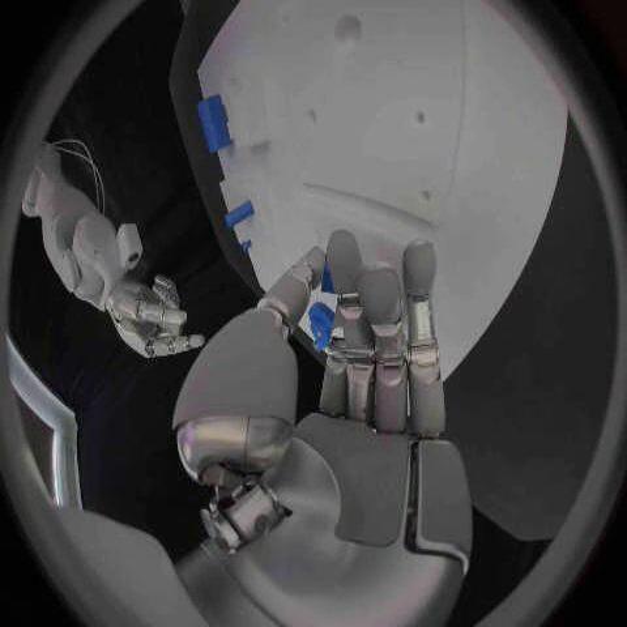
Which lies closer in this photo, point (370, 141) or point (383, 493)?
point (383, 493)

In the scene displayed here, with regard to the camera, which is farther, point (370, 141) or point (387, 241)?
point (387, 241)

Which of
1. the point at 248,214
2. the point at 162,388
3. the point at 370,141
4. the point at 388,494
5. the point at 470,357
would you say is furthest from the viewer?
the point at 162,388

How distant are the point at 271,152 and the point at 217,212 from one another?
308 millimetres

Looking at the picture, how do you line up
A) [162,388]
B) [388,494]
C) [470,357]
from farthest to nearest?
[162,388] > [470,357] > [388,494]

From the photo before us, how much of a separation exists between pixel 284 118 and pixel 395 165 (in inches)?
3.56

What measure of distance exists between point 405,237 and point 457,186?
4.1 centimetres

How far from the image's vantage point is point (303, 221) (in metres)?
0.158

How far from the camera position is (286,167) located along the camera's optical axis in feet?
0.434

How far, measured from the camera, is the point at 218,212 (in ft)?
1.157

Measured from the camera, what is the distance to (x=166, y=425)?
60.9 centimetres

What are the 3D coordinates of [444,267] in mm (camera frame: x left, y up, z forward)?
(-77, 23, 91)

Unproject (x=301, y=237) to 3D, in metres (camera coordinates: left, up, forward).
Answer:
(0.016, 0.063, 0.175)

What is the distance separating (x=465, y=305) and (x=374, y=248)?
7.0 centimetres

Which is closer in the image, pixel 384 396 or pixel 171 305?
pixel 384 396

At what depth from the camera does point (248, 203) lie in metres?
0.193

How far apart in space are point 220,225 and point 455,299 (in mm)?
483

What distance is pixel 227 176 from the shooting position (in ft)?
0.696

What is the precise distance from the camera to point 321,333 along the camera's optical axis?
0.219 metres

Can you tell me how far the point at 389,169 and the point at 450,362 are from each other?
12.8 centimetres

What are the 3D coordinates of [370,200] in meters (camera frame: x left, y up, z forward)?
(-0.034, 0.058, 0.102)

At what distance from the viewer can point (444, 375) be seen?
137 mm

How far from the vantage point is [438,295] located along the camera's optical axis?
10.5 centimetres
